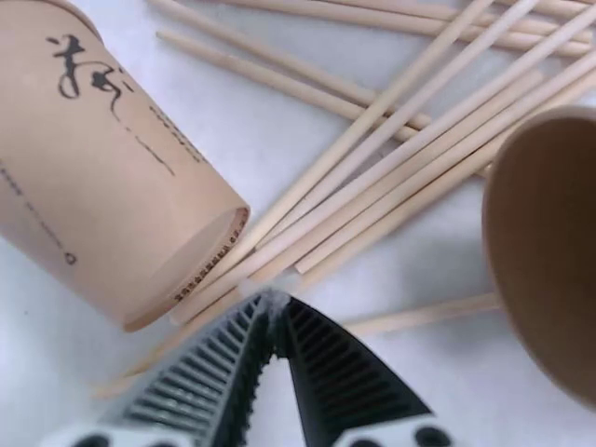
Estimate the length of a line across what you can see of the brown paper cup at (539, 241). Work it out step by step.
Actual span ≈ 6.5 cm
Edge pixels: (539, 115), (539, 363)
Span in pixels = 363 − 115 = 248 px
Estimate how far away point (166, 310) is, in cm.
14.1
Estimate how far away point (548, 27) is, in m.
0.155
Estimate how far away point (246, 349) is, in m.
0.102
